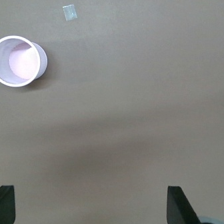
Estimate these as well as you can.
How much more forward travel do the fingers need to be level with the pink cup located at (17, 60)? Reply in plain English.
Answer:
Along the gripper's pointing direction, the pink cup located at (17, 60) lies ahead of the fingertips by 38.2 cm.
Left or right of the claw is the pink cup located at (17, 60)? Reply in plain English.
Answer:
With respect to the fingers, the pink cup located at (17, 60) is located on the left.
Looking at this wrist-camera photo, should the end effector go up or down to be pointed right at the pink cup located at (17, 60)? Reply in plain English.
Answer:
The gripper, to aim squarely at the pink cup located at (17, 60), must move in the image up.
